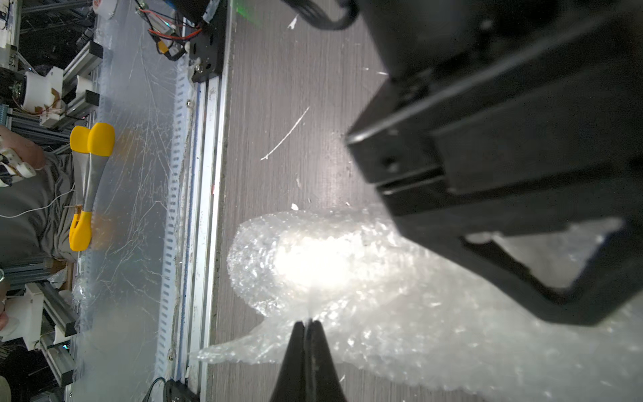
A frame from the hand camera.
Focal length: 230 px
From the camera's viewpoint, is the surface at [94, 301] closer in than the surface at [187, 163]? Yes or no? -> No.
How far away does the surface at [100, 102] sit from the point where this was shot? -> 577 mm.
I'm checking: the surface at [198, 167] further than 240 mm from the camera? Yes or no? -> Yes.
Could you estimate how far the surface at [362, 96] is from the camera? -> 200 mm.
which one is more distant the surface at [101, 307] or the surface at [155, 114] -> The surface at [101, 307].
